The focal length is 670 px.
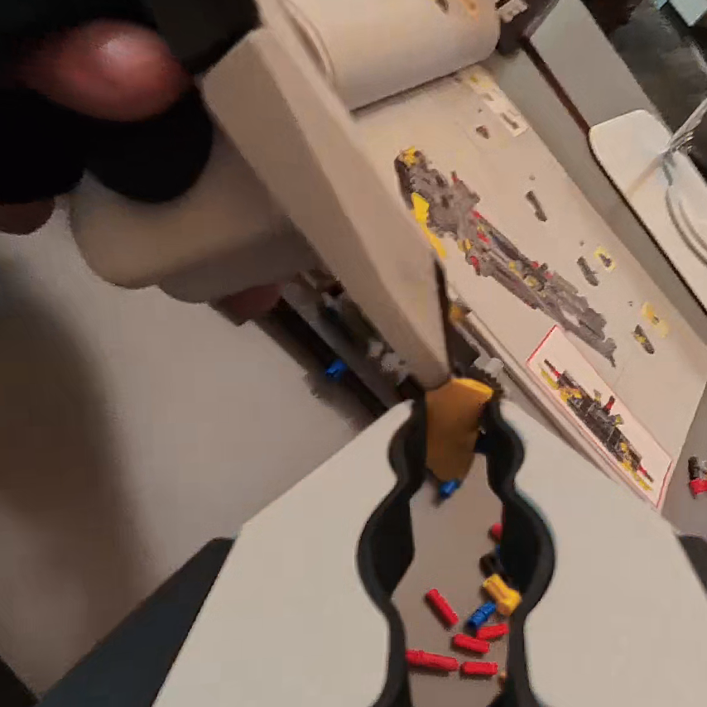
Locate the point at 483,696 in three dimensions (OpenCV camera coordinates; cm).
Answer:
(4.9, 12.7, 22.4)

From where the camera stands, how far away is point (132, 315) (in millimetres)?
243

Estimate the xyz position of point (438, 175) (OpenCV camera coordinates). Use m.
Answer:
(0.050, -0.091, 0.376)

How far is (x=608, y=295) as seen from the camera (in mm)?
418

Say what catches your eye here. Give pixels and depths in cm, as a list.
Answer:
- open white instruction booklet (536,276): 38.3 cm

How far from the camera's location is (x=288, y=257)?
0.524 ft

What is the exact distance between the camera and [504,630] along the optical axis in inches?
9.46

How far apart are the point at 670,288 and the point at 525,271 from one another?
170 millimetres

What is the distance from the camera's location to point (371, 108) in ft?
1.22

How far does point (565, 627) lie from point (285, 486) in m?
0.17

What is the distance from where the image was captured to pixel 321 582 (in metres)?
0.09

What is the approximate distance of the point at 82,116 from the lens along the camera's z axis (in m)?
0.14

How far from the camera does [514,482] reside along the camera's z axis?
0.10 m
